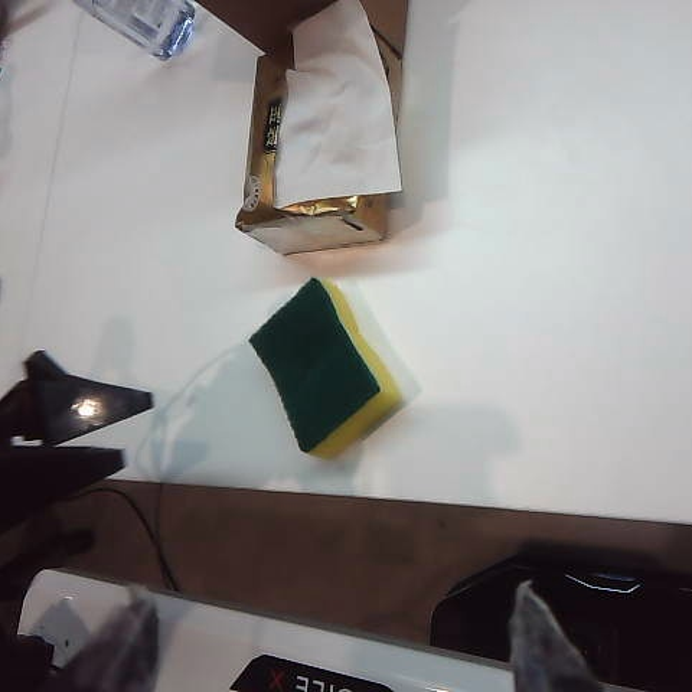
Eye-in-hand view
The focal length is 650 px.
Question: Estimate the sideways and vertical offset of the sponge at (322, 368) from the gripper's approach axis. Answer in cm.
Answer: 4.8 cm left; 15.7 cm down

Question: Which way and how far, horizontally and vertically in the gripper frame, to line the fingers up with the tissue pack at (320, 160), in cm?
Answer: 5.0 cm left; 4.1 cm down

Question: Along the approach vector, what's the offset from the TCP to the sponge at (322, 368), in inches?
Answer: 11.6 in

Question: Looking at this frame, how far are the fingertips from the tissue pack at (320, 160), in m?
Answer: 0.372 m

